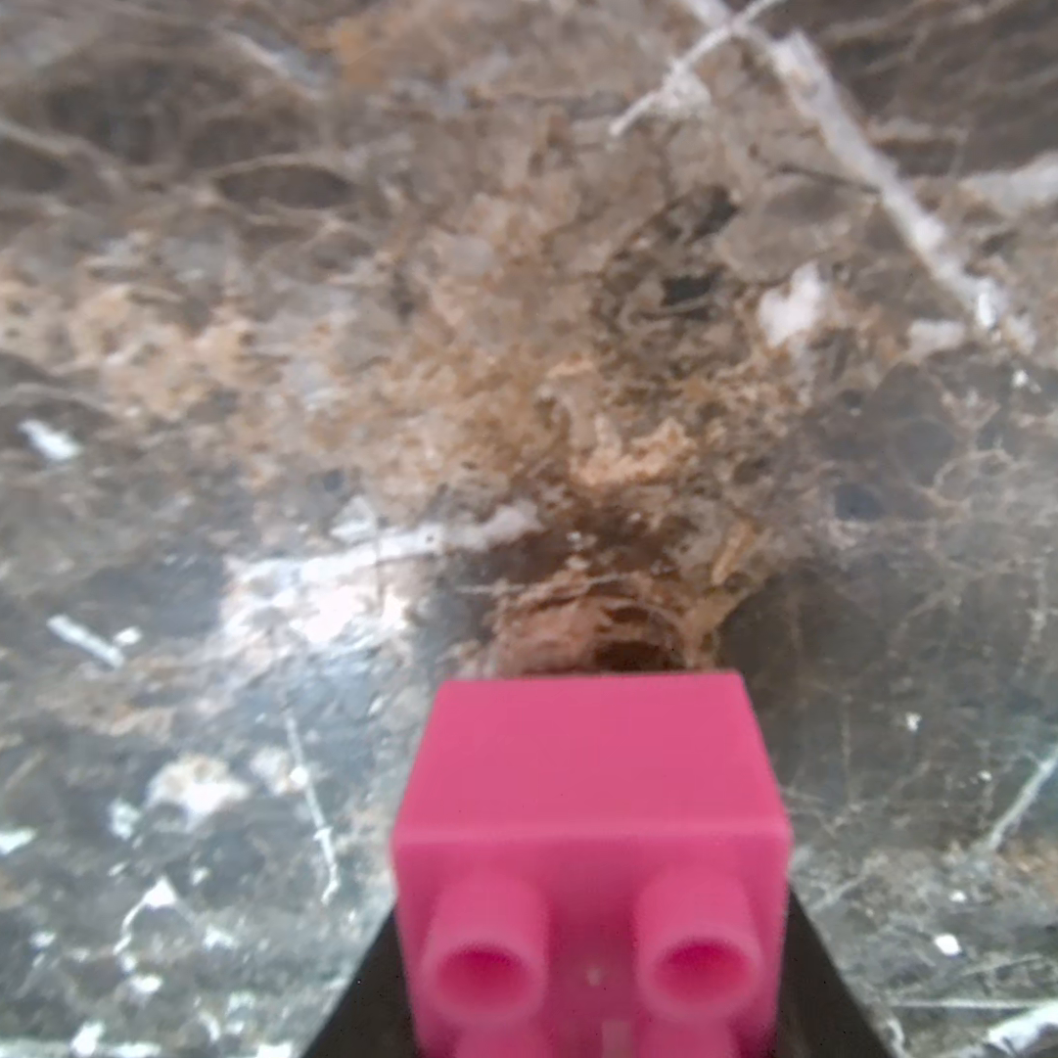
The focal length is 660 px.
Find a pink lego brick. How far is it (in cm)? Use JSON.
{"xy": [590, 838], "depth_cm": 5.7}
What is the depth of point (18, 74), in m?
0.07
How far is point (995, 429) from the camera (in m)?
0.09
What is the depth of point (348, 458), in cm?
8.5
